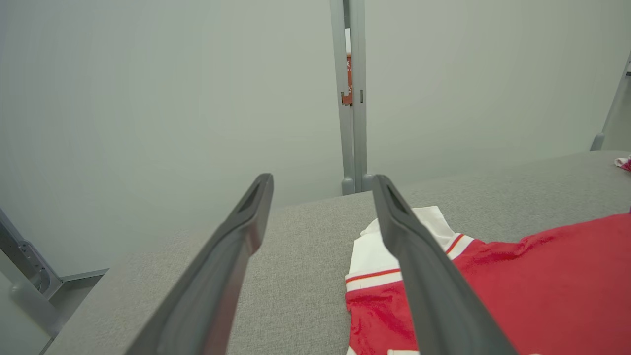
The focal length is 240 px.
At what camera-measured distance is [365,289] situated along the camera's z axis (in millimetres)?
239

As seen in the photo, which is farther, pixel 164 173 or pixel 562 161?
pixel 164 173

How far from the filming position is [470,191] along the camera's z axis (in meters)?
0.401

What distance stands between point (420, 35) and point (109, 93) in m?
0.780

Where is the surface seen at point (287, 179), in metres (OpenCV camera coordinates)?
(-0.083, 0.028, 0.728)

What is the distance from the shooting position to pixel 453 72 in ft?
2.194

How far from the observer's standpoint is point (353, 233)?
338 mm

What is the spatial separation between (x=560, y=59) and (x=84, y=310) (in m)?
1.249

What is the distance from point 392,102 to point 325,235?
485mm

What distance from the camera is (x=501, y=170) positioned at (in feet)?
1.529

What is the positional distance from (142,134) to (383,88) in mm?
647

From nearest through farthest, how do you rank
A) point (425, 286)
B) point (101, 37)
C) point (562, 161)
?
point (425, 286) < point (562, 161) < point (101, 37)

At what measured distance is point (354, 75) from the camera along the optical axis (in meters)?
0.634

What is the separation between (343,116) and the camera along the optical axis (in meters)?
0.676

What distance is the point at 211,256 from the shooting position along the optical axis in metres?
0.067

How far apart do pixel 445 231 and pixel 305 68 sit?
495mm

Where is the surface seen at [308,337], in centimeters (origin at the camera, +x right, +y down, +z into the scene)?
(-0.6, 15.6, 22.0)

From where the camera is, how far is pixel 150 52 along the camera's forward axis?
53.5 centimetres

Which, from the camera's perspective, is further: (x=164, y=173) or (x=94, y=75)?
(x=164, y=173)

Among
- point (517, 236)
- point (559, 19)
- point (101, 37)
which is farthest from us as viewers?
point (559, 19)

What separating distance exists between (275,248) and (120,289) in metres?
0.214

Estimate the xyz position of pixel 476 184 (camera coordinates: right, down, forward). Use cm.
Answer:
(28.5, 2.6, 42.2)

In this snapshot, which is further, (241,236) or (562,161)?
(562,161)
